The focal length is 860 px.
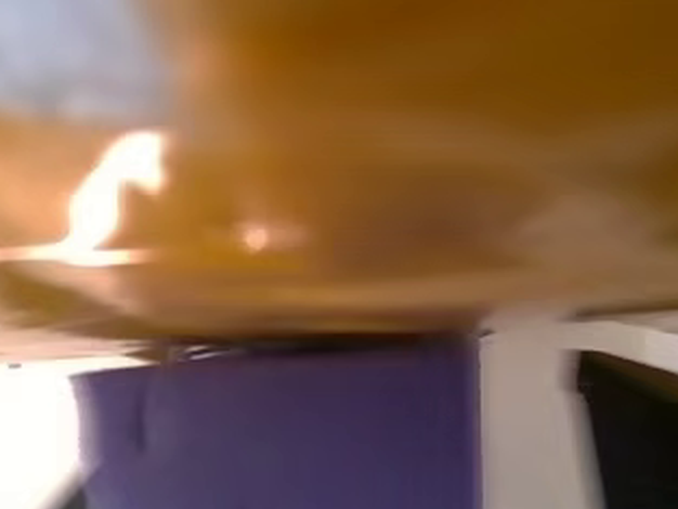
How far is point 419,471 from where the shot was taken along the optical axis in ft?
0.206

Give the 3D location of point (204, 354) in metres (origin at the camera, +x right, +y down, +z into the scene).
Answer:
(-0.010, 0.008, 0.066)

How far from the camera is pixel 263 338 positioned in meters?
0.067

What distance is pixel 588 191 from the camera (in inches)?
2.37

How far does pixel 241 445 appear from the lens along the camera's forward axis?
6.2cm

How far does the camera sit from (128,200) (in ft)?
0.199

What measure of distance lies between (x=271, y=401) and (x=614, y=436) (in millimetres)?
43

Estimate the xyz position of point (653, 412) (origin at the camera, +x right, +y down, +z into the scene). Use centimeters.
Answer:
(3.1, 1.6, 8.5)

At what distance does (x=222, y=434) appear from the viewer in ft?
0.205

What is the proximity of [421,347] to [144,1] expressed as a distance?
3.3 centimetres

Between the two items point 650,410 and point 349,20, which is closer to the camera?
point 349,20

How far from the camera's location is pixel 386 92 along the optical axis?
0.054m

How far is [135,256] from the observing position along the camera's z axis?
2.49 inches

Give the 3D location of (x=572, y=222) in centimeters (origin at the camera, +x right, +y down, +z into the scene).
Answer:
(1.7, -0.2, 6.3)

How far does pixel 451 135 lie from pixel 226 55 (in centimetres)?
1.5

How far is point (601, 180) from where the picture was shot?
59 mm

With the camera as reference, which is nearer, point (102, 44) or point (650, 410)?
point (102, 44)
